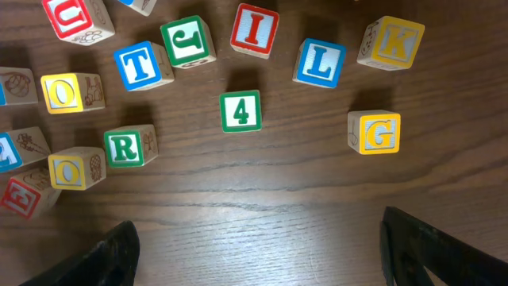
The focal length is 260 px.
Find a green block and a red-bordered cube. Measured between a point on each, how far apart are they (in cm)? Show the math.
Green block: at (240, 103), depth ≈ 19.4 cm
Red-bordered cube: at (256, 22), depth ≈ 18.1 cm
Difference in the image plane ≈ 5.7 cm
Depth difference = 19.4 − 18.1 = 1.3 cm
Total distance = √(difference in the image plane² + depth difference²) = √(5.7² + 1.3²) = 5.8 cm
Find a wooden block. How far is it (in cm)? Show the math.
Position in the image: (373, 124)
Edges: (374, 110), (374, 153)
Apparent size = 153 − 110 = 43 px
Real size ≈ 3.3 cm
Depth = focal length × real size / apparent size = 260 × 3.3 / 43 = 20.0 cm
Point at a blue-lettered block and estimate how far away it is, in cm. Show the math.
Position in the image: (321, 55)
Edges: (296, 58), (341, 68)
Apparent size = √((341 − 296)² + (68 − 58)²) = 46 px
Real size ≈ 3.3 cm
Depth = focal length × real size / apparent size = 260 × 3.3 / 46 = 18.7 cm
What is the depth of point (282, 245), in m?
0.251
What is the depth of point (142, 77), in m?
0.193
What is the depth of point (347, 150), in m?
0.228
